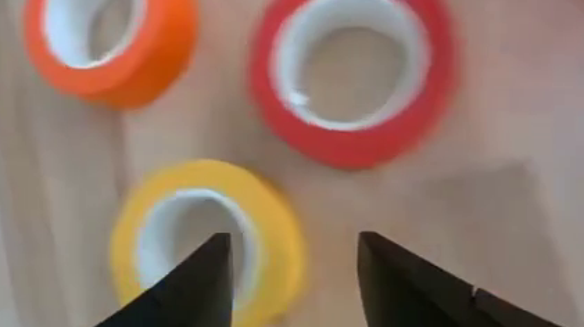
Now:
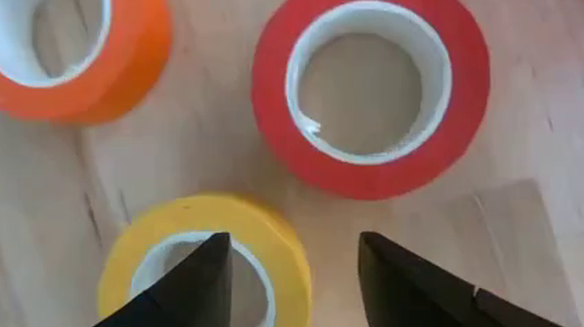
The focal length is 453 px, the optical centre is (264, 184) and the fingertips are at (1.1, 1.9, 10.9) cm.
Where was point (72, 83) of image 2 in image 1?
[107, 65]
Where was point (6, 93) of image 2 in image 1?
[57, 73]
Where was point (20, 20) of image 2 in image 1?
[79, 21]
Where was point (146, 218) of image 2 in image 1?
[154, 181]
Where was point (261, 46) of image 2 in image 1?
[258, 31]
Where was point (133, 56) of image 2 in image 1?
[157, 43]
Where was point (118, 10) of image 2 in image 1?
[149, 6]
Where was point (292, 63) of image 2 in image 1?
[284, 45]
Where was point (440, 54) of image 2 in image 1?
[413, 33]
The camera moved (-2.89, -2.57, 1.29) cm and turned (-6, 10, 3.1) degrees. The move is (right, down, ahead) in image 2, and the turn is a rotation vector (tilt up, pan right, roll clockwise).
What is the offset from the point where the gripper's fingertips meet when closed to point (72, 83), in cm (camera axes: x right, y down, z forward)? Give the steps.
Same point in image 1: (107, 65)
Lens distortion: small
Corrected for the turn = (107, 65) rotated by (6, -10, -3.1) degrees = (-5, 12)
Parallax in x = -5 - 72 = -77 px
Pixels from centre = -5 - 264 = -269 px
Depth = (focal length * move right - pixels from centre * move ahead) / parallax = (453 * (-2.89) - (-269) * 1.29) / (-77) = (-1309.17 - (-347.01)) / (-77) = -962.16 / (-77) = 12.5 cm
Right of the camera = (x - centre x) * depth / focal length = (72 - 264) * 12.5 / 453 = -5.3 cm
Down from the camera = (y - centre y) * depth / focal length = (83 - 184) * 12.5 / 453 = -2.8 cm
Offset = (right, down, depth) - fingertips = (-5.3, -2.8, 12.5) - (1.1, 1.9, 10.9) = (-6.4, -4.7, 1.6) cm
Is that point where the fingertips would close? no
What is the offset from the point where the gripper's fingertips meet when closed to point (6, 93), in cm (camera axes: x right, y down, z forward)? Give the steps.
Same point in image 1: (57, 73)
Lens distortion: small
Corrected for the turn = (57, 73) rotated by (6, -10, -3.1) degrees = (-65, 21)
Parallax in y = 21 - 93 = -72 px
Pixels from centre = 21 - 184 = -163 px
Depth = (focal length * move down - pixels from centre * move ahead) / parallax = (453 * (-2.57) - (-163) * 1.29) / (-72) = (-1164.21 - (-210.27)) / (-72) = -953.94 / (-72) = 13.2 cm
Right of the camera = (x - centre x) * depth / focal length = (6 - 264) * 13.2 / 453 = -7.5 cm
Down from the camera = (y - centre y) * depth / focal length = (93 - 184) * 13.2 / 453 = -2.7 cm
Offset = (right, down, depth) - fingertips = (-7.5, -2.7, 13.2) - (1.1, 1.9, 10.9) = (-8.6, -4.6, 2.3) cm
Is that point where the fingertips would close? no
